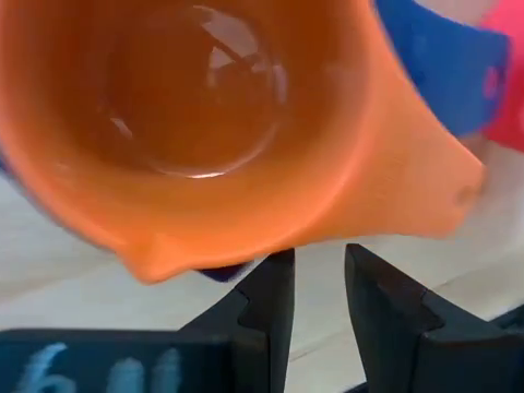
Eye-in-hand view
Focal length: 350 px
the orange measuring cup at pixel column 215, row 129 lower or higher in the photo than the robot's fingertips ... higher
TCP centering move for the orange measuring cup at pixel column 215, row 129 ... left: 1.4 inches and up: 1.4 inches
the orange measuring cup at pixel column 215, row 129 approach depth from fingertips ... 1.0 inches
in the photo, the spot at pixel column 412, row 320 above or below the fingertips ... below
